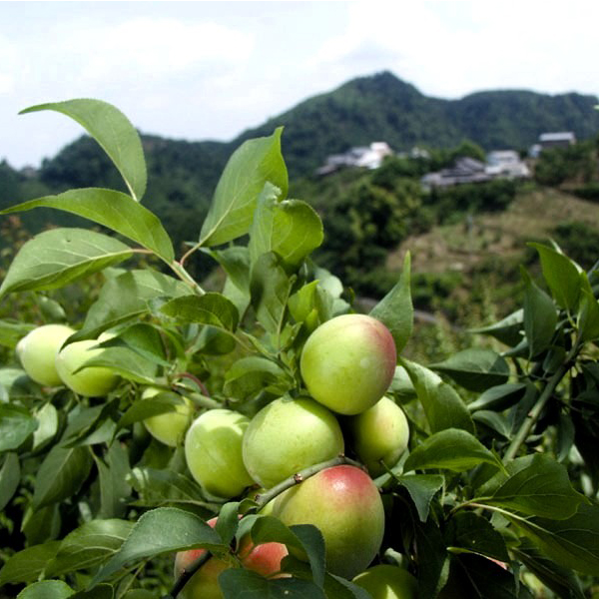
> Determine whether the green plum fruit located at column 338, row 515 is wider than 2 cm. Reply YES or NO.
YES.
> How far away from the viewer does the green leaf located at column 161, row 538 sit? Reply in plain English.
Depth: 33.9 cm.
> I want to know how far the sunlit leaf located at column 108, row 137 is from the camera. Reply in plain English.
The sunlit leaf located at column 108, row 137 sits about 49.0 cm away.
